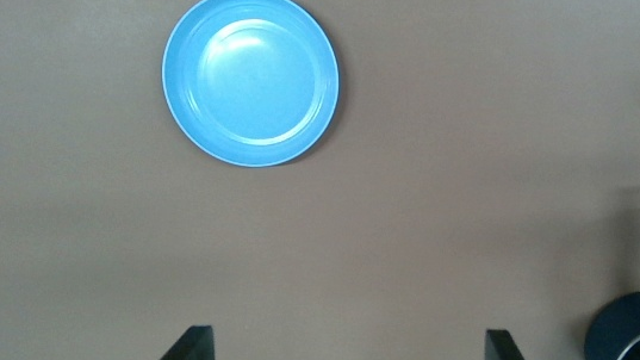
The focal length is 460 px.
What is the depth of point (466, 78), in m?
0.550
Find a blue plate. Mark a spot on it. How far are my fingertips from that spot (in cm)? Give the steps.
Where the fingertips would meet: at (354, 340), depth ≈ 16.4 cm
Blue plate: at (250, 72), depth ≈ 54.0 cm
Ahead = object depth - fingertip depth = 54.0 - 16.4 = 37.6 cm
Right of the fingertips ≈ -14.6 cm
Down from the fingertips ≈ -17.7 cm
Total distance = √(ahead² + right² + down²) = √(37.6² + (-14.6)² + (-17.7)²) = 44.0 cm
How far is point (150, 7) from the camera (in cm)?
52.5
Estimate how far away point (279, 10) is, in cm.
51.7
